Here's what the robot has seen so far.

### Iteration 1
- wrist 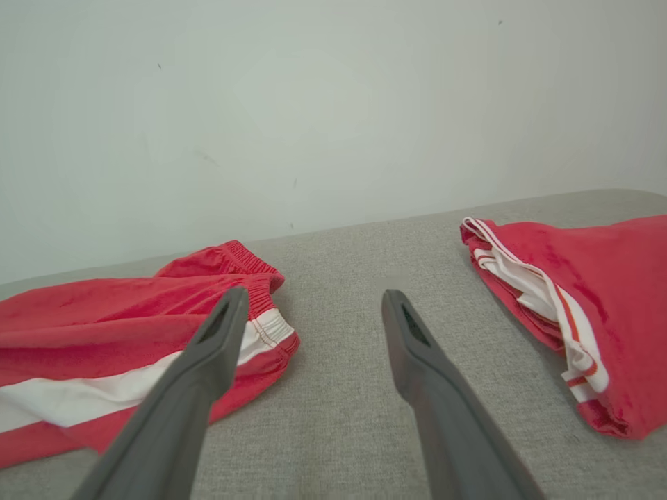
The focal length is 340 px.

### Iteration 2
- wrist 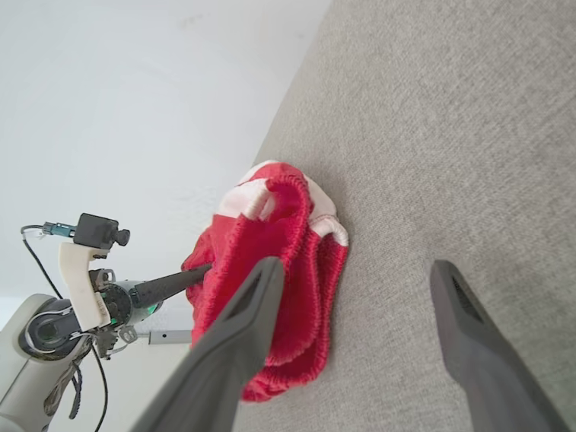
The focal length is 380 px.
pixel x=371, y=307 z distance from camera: 16.7 cm
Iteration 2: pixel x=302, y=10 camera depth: 54.2 cm
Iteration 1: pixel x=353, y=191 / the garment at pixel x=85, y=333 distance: 51.5 cm
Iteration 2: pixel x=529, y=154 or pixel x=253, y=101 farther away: pixel x=253, y=101
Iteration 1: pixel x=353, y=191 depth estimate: 65.8 cm
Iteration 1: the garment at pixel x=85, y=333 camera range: 21.4 cm
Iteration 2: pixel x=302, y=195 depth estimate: 18.0 cm
